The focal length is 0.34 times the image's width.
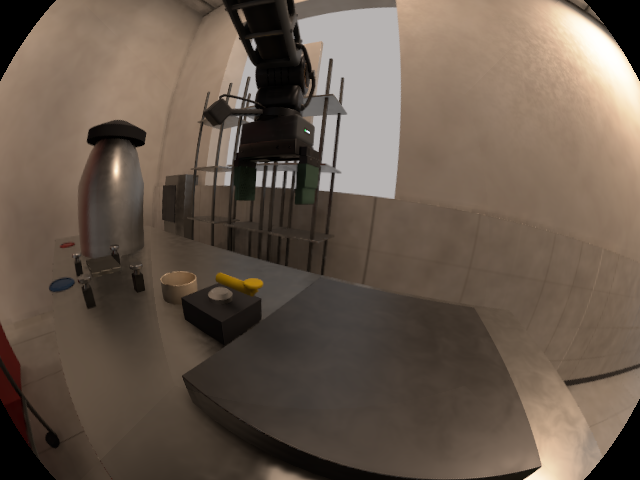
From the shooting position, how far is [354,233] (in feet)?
4.02

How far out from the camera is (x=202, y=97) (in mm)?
1649

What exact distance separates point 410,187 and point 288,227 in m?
0.74

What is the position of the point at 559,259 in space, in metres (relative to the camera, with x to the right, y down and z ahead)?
(1.476, 0.120, 0.722)

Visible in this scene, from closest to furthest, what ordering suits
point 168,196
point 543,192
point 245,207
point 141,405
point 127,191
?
point 141,405 < point 127,191 < point 543,192 < point 245,207 < point 168,196

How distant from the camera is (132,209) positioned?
0.67 metres

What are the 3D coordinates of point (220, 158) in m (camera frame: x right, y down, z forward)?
(-0.961, -0.787, 1.824)

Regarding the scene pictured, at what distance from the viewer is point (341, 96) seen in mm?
1024

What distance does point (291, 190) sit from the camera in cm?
122.1

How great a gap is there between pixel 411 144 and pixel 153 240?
5.036 feet

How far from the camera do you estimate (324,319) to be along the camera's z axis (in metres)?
0.37

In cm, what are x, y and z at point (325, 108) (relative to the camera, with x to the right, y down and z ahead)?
(2.6, -61.3, 87.5)

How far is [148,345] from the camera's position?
0.27 m

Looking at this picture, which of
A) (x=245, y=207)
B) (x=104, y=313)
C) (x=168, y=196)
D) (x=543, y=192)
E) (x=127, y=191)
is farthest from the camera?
(x=168, y=196)

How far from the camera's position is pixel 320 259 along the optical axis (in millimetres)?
1331

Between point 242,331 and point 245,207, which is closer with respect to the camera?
point 242,331

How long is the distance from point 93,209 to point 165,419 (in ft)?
2.81

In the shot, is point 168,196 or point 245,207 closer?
point 245,207

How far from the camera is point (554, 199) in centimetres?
73.5

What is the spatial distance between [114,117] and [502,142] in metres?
3.40

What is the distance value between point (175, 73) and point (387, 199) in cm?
304.2

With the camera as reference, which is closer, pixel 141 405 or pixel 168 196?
pixel 141 405

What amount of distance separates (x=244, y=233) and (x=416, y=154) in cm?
128.2
